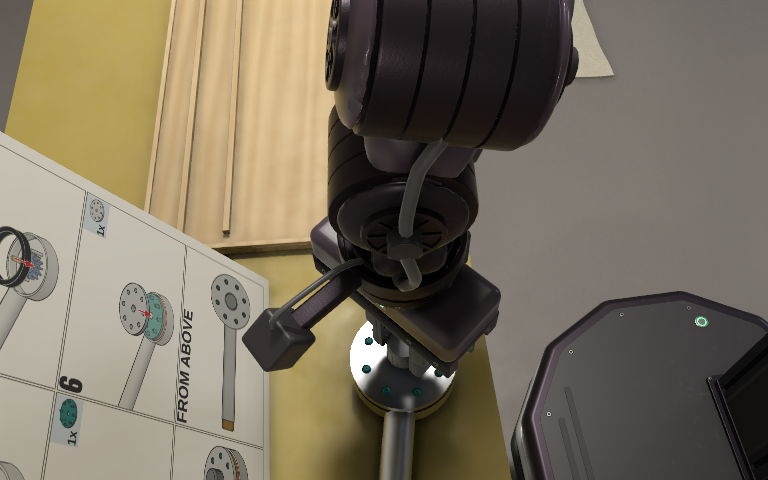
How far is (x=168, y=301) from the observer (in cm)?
49.5

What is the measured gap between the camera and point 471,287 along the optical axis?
39.9 centimetres

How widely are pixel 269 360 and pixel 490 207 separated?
4.459ft

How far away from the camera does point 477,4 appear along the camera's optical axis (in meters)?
0.239

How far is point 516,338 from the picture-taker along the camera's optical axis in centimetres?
150.0

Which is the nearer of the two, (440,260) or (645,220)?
(440,260)

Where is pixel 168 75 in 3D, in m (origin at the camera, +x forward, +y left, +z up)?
(0.728, 0.218, 0.166)

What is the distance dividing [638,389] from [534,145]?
29.79 inches

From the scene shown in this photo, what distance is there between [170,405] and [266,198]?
0.769ft

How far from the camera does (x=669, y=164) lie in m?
1.716

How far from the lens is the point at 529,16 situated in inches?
9.53

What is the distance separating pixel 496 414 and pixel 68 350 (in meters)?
0.306

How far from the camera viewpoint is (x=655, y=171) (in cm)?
170.6

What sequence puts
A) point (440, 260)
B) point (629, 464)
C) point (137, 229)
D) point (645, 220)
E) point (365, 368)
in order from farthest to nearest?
point (645, 220)
point (629, 464)
point (365, 368)
point (137, 229)
point (440, 260)

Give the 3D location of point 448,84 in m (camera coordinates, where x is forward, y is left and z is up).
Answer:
(0.243, -0.022, 0.052)

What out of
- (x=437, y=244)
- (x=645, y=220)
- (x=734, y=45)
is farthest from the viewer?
(x=734, y=45)

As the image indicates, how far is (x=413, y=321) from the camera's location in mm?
394

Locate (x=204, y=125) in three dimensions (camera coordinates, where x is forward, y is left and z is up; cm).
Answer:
(69.3, 17.3, 11.0)

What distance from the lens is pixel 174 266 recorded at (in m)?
0.513

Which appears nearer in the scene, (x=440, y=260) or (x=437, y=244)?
(x=437, y=244)

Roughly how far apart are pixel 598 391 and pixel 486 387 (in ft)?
2.232

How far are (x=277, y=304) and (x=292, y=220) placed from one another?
3.09 inches
